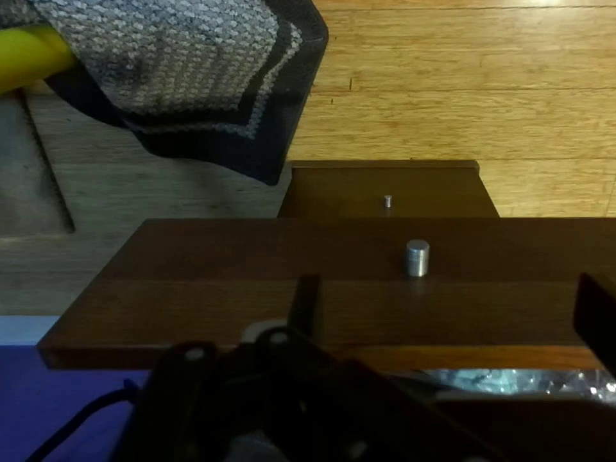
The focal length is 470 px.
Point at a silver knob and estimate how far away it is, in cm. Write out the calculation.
Location: (418, 258)
Edge pixels: (415, 278), (418, 239)
Span in pixels = √((418 - 415)² + (278 - 239)²) = 39 px
Real span ≈ 2.1 cm
Distance = focal length × real span / span in pixels = 470 × 2.1 / 39 = 25.3 cm
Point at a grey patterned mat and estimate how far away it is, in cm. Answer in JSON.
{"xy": [185, 70], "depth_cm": 74.8}
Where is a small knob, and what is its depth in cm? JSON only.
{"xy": [387, 201], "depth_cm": 74.0}
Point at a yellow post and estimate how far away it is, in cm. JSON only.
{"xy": [2, 61], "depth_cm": 56.7}
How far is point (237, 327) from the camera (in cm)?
21.6
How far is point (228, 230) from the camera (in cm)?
29.3
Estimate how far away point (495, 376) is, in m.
0.252
